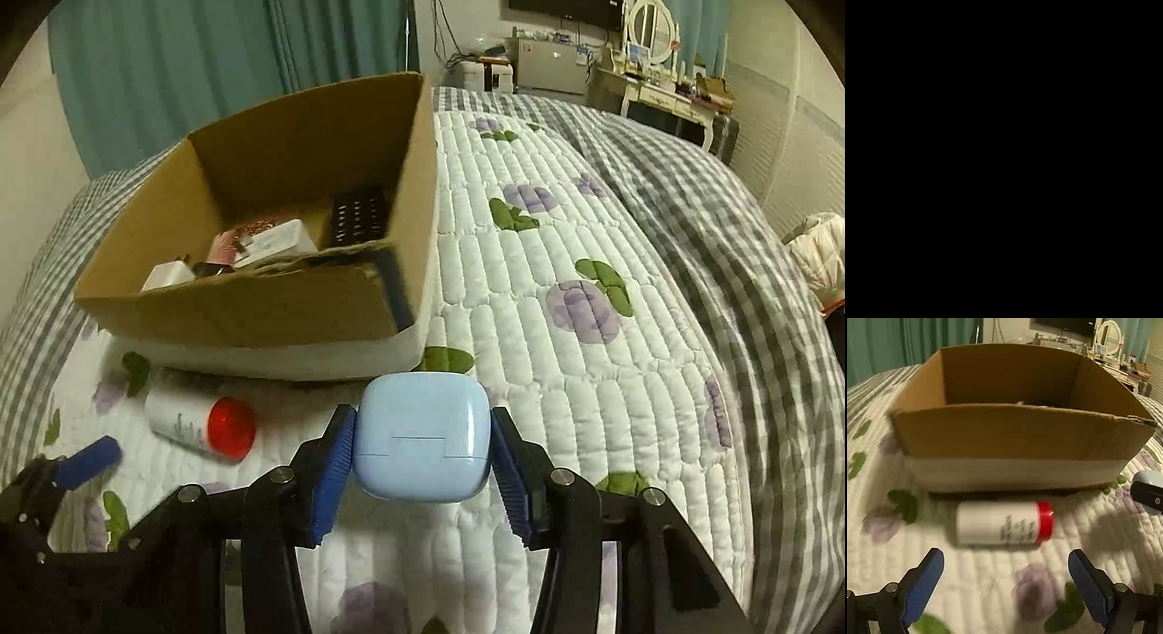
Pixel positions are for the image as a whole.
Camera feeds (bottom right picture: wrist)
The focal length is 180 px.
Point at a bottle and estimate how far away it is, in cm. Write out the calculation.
Position in the image: (1003, 523)
Edge pixels: (955, 523), (1053, 524)
Size in pixels = √((1053 - 955)² + (524 - 523)²) = 98 px
Actual size ≈ 7.7 cm
Distance from the camera = focal length · actual size / size in pixels = 180 · 7.7 / 98 = 14.1 cm
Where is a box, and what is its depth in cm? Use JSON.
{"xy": [1012, 434], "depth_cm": 10.8}
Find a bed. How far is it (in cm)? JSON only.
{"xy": [866, 559], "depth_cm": 11.1}
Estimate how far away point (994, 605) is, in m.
0.121
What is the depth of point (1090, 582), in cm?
7.7
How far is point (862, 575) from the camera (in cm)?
10.4
